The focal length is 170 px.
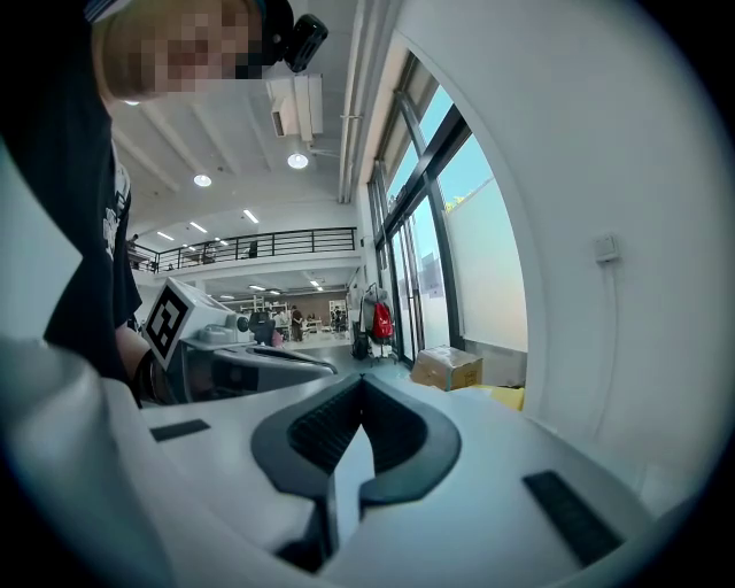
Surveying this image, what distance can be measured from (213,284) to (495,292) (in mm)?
7185

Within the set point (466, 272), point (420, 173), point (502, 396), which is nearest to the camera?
point (502, 396)

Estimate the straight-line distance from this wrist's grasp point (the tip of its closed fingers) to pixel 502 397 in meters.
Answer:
1.147

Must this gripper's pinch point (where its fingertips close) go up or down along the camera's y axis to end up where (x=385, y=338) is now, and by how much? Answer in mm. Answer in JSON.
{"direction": "down", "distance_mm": 872}

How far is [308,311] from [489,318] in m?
5.422

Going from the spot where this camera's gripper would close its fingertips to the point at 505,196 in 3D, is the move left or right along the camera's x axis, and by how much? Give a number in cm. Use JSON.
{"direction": "right", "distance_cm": 69.7}

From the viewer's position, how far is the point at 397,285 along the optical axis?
3.339m

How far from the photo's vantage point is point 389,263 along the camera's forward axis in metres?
3.548

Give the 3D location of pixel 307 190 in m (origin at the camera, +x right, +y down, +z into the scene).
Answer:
(-1.932, -3.294, 5.131)

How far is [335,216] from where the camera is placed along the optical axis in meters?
5.443

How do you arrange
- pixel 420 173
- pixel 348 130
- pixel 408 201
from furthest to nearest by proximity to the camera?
pixel 348 130 → pixel 408 201 → pixel 420 173

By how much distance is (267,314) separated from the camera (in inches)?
109.38

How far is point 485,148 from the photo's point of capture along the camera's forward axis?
683mm

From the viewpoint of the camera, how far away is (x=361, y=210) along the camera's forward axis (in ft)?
15.534

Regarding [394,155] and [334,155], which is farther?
[334,155]

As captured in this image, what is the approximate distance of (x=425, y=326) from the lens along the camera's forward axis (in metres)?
2.346

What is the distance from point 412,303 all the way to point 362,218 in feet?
10.531

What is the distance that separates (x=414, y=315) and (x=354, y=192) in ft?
15.169

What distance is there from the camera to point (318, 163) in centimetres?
463.1

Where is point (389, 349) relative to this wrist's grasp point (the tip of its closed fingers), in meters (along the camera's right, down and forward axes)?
(0.513, 1.200, 3.299)

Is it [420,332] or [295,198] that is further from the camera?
[295,198]

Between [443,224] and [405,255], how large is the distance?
1057 mm

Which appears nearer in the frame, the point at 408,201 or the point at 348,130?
the point at 408,201

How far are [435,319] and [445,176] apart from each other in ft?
5.616

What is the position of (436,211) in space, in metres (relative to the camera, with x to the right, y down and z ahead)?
(0.797, -0.856, 1.743)

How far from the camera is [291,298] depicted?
569.6 centimetres

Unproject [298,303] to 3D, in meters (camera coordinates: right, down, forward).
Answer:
(-2.318, 0.517, 5.703)
